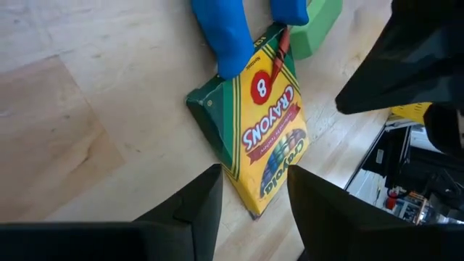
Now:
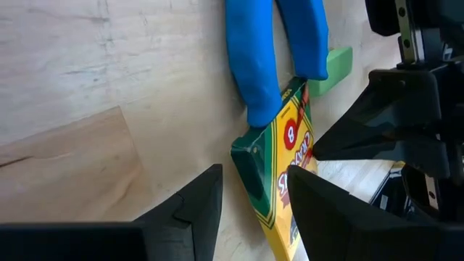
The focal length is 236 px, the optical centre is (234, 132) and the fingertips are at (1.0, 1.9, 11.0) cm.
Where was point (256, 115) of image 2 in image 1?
[227, 65]
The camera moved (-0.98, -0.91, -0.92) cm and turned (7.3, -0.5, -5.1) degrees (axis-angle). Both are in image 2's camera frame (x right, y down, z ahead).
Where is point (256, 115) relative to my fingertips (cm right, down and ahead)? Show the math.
In image 1: (227, 65)
Lens distortion: small
With the camera's turn undone = (227, 65) rotated by (-7.3, 0.5, 5.1) degrees = (234, 96)
Parallax in x = 234 - 256 = -22 px
Pixels from centre = 234 - 234 = 0 px
Depth = (focal length · move right - pixels from centre · move ahead) / parallax = (236 · (-0.98) - 0 · (-0.92)) / (-22) = (-231.28 - 0) / (-22) = -231.28 / (-22) = 10.5 cm
Right of the camera = (x - centre x) · depth / focal length = (256 - 234) · 10.5 / 236 = 1.0 cm
Down from the camera = (y - centre y) · depth / focal length = (115 - 132) · 10.5 / 236 = -0.8 cm
Offset = (right, down, depth) - fingertips = (1.0, -0.8, 10.5) - (1.0, 1.9, 11.0) = (0.0, -2.7, -0.5) cm
Between the fingers? no
